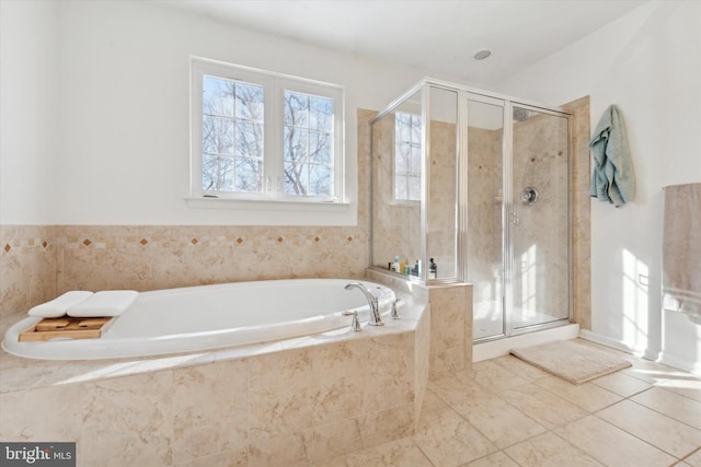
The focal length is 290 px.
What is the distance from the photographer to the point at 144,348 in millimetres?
1062

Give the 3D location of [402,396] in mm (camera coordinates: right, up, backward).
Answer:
(238, -745, -1327)

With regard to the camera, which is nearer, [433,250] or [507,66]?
[433,250]

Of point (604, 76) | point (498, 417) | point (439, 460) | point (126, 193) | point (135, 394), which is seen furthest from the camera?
point (604, 76)

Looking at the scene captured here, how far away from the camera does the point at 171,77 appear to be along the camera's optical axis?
6.77 ft

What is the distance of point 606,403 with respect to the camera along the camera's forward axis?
1.59 metres

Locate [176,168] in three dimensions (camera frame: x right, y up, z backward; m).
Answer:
(-1.24, 0.46, -2.08)

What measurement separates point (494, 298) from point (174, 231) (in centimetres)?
245

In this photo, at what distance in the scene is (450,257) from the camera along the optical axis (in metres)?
2.04

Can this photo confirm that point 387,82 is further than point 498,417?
Yes

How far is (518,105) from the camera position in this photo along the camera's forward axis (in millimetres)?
2363

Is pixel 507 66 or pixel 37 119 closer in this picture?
pixel 37 119

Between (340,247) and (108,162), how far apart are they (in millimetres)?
1745

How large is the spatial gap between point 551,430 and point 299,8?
9.64ft

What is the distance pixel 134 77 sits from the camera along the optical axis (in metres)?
1.97

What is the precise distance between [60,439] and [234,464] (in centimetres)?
54

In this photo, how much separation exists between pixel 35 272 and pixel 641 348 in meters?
4.03

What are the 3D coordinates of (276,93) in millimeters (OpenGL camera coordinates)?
(-608, 1152, -2389)

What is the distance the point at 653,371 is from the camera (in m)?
1.93

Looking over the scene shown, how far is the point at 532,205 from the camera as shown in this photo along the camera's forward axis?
250 cm

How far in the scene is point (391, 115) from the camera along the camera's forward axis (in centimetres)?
241

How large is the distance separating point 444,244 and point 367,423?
1.22 metres

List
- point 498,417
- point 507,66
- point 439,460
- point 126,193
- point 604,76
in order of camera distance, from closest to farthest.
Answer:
point 439,460, point 498,417, point 126,193, point 604,76, point 507,66
